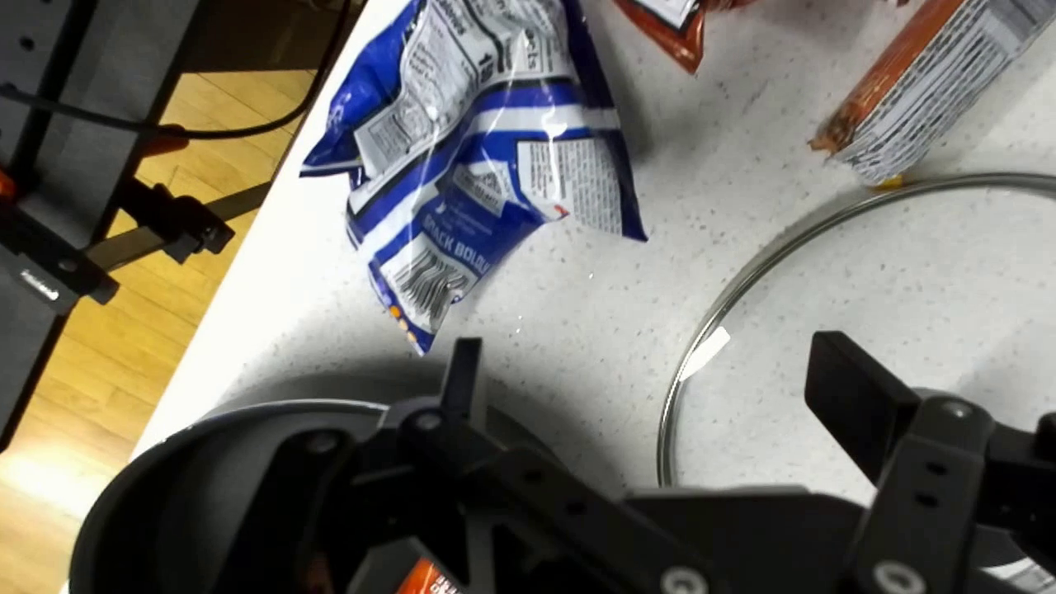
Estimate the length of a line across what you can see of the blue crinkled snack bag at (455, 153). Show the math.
Actual span ≈ 12.5 cm
Edges: (346, 210), (605, 77)
Span in pixels = √((605 − 346)² + (210 − 77)²) = 291 px
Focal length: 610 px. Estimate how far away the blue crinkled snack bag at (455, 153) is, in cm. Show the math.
Depth = focal length × actual span ÷ span in pixels = 610 × 12.5 ÷ 291 = 26.2 cm
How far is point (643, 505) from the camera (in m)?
0.09
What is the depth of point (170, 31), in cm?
30.7
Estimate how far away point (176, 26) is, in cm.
30.6
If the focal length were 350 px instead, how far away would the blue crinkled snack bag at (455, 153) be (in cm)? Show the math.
Depth = focal length × actual span ÷ span in pixels = 350 × 12.5 ÷ 291 = 15.0 cm
